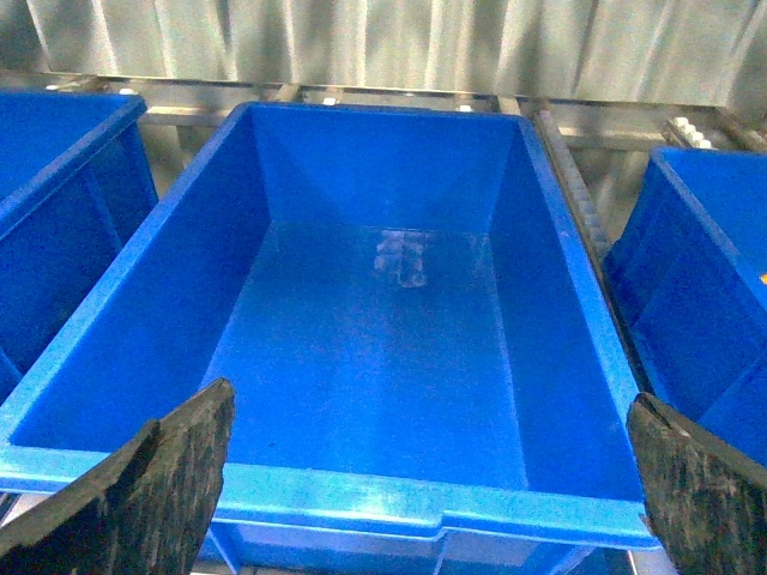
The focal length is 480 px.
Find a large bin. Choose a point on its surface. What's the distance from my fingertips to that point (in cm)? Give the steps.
Where the fingertips would meet: pixel (424, 394), depth ≈ 10.2 cm
Large bin: pixel (379, 270), depth ≈ 63.4 cm
Forward = object depth - fingertip depth = 63.4 - 10.2 = 53.2 cm
Right of the fingertips ≈ -1.3 cm
Down from the fingertips ≈ -5.3 cm
Distance = √(forward² + right² + down²) = √(53.2² + (-1.3)² + (-5.3)²) = 53.5 cm
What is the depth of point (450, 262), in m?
0.648
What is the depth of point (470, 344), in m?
0.534
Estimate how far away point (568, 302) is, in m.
0.365
